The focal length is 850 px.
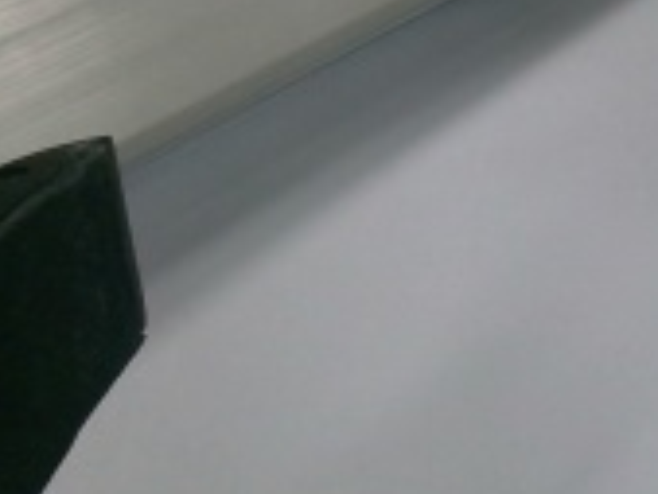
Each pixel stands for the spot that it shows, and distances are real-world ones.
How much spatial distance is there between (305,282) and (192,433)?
2.05 inches

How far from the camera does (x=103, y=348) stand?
90 mm

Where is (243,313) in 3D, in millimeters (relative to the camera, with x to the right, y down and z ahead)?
(-22, 18, 243)

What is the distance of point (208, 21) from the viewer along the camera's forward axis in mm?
300

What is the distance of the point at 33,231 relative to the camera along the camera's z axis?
0.260 feet

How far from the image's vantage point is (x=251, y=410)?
225 millimetres

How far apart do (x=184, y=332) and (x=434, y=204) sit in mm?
82

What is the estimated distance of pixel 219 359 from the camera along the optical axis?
0.234 meters

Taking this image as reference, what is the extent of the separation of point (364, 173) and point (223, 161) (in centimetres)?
4.5

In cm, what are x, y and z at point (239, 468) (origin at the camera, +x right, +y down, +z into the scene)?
(-2.1, 5.3, 21.5)

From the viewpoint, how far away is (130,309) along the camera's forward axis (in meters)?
0.094

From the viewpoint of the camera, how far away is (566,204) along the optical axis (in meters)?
0.260

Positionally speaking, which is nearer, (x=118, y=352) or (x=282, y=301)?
(x=118, y=352)

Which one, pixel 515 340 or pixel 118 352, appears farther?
pixel 515 340

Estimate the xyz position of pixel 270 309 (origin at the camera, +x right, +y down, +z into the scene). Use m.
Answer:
(-0.015, 0.017, 0.243)

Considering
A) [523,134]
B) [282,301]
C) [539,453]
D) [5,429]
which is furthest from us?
[523,134]

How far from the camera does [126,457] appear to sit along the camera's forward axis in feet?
0.720

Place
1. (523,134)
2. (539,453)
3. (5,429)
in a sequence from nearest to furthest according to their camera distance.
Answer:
(5,429) < (539,453) < (523,134)

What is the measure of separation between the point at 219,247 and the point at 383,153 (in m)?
0.061

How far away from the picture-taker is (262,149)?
0.919 ft

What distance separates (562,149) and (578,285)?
5.5 centimetres

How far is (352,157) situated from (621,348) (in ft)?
0.344

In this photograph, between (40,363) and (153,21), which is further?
(153,21)
